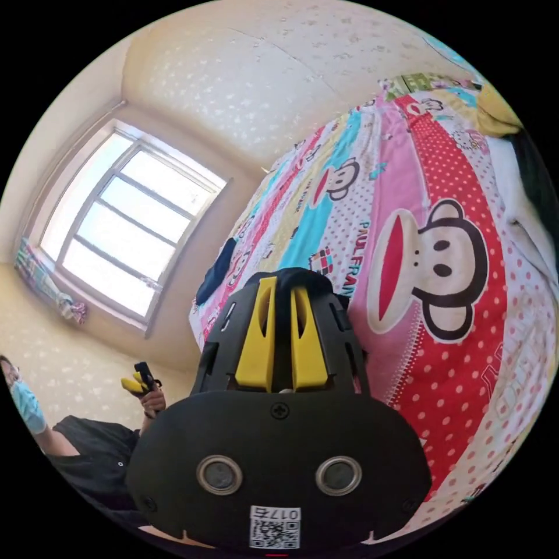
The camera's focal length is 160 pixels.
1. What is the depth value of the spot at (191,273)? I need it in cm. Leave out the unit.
145.8
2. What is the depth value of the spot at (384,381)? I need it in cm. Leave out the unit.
13.9
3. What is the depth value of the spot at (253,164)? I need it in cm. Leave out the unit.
154.1
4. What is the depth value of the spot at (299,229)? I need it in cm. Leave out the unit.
42.8
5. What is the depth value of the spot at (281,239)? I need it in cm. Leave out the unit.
48.0
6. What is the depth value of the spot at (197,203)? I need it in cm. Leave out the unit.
162.3
